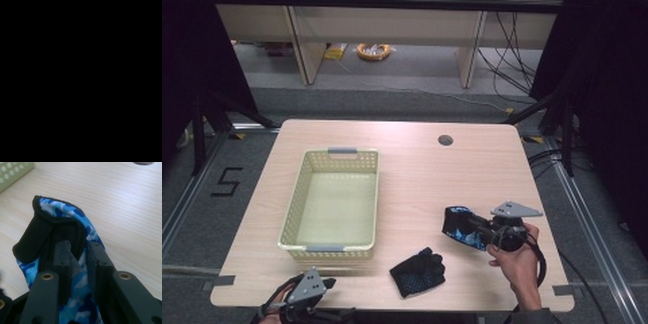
### Give the depth of the surface at 98,299 relative to the camera. [mm] Just the number.
78

### What depth would a depth sensor at the camera report for the surface at 98,225? [mm] Just the number.
232

### Guess how far the surface at 76,176 is from the lens. [mm] Just the number.
315

### Measure the straight-line distance from the surface at 17,186 to the surface at 98,225. [mm] Just the number.
196

### depth of the surface at 155,227
[mm] Just the number.
233

### Where along the depth axis is the surface at 109,250, counting from the camera? [mm] Just the number.
206

### Depth of the surface at 136,237 from the viewer? [mm] Just the number.
221

### In the actual world, the surface at 136,237 is how far from the surface at 76,176? [mm] Just the number.
186

